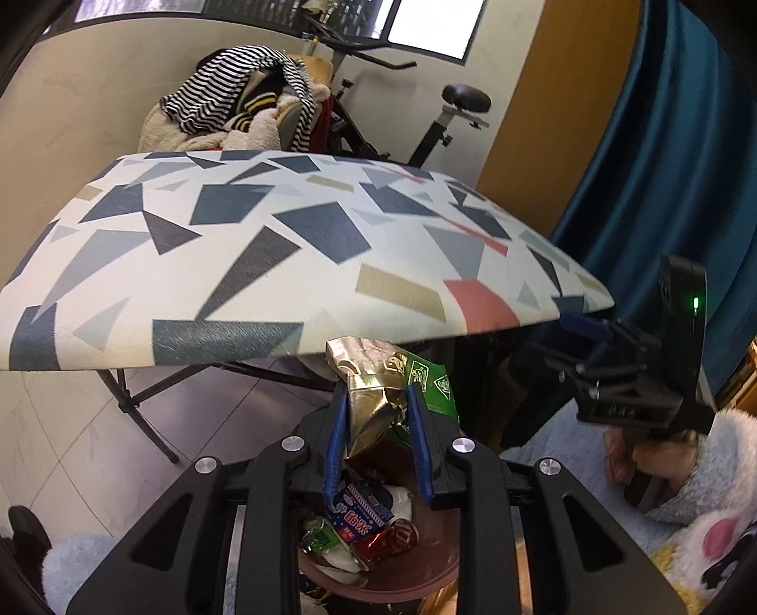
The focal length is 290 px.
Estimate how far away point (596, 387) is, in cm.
12.7
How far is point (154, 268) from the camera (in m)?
0.207
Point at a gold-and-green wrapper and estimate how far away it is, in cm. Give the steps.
Pixel: (377, 370)
Edges: (382, 341), (403, 442)
Size in pixels = √((403 - 382)² + (442 - 341)²) = 103 px
Real size ≈ 5.2 cm
Depth = focal length · real size / size in pixels = 290 · 5.2 / 103 = 14.6 cm
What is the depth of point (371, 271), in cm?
28.7
